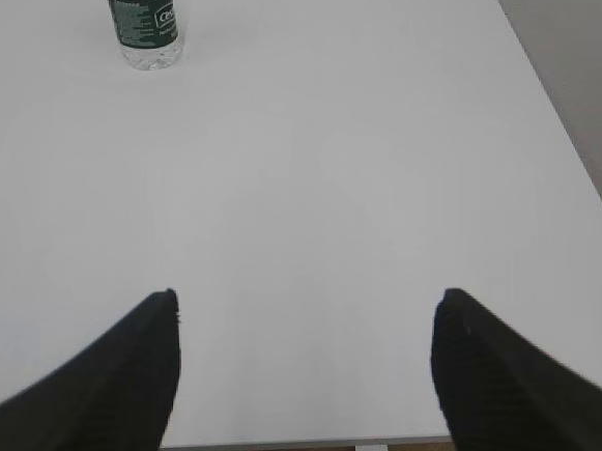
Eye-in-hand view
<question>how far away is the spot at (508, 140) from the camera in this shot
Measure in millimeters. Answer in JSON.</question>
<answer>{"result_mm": 479}</answer>
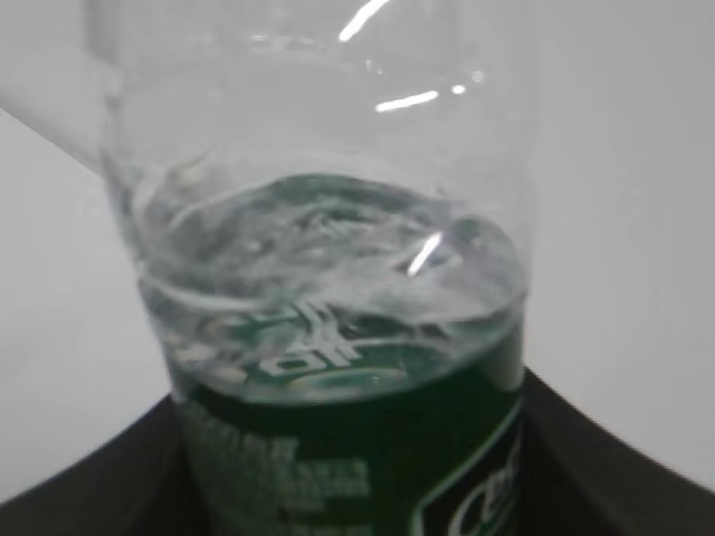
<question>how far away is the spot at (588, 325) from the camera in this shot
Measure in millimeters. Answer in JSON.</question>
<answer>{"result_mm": 381}</answer>
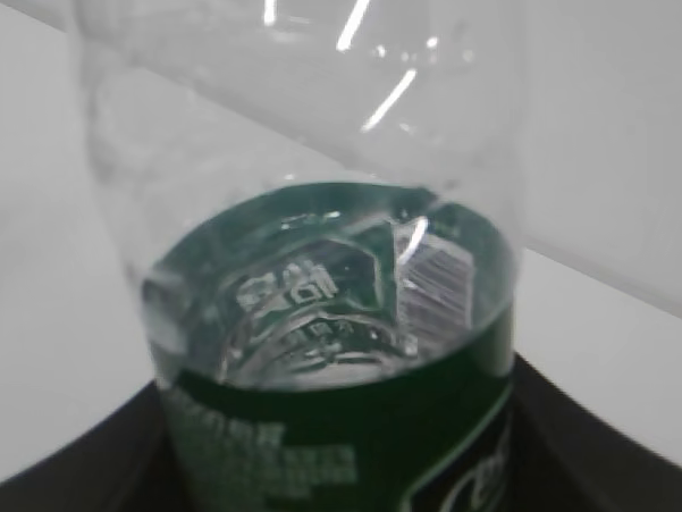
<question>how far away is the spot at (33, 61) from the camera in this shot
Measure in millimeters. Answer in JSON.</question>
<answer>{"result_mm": 464}</answer>
